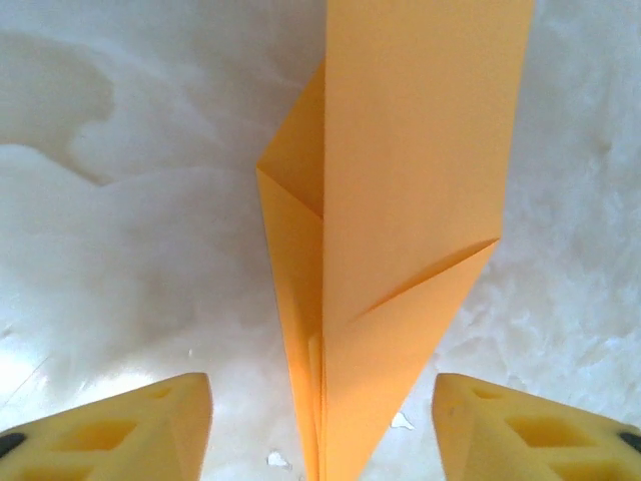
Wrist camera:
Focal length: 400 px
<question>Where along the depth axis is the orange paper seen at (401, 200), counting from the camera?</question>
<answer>124 mm</answer>
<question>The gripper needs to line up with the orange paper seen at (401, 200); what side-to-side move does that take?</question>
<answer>right 25 mm</answer>
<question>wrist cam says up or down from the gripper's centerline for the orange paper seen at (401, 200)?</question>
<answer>up</answer>
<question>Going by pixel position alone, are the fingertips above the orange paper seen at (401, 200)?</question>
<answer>no</answer>
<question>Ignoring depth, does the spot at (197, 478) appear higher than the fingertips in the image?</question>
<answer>no</answer>
